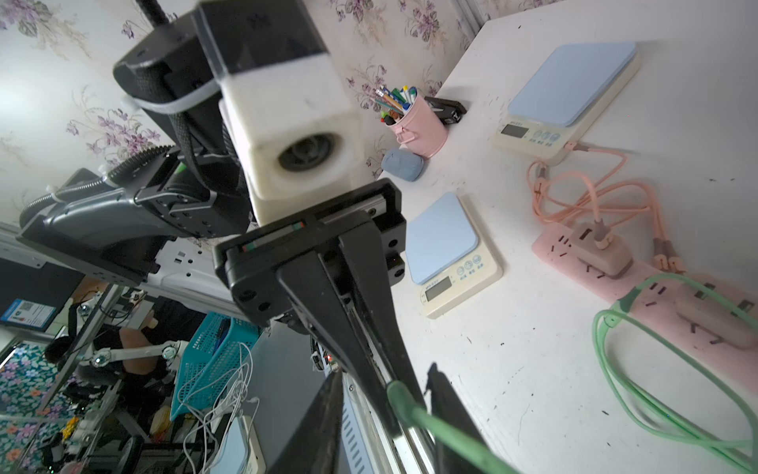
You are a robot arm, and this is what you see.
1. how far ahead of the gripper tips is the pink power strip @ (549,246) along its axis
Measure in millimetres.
222
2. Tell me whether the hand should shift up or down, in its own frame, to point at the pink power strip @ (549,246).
down
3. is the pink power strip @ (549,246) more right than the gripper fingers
yep
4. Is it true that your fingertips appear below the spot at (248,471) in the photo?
nope
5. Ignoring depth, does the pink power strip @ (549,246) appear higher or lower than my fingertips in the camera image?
higher
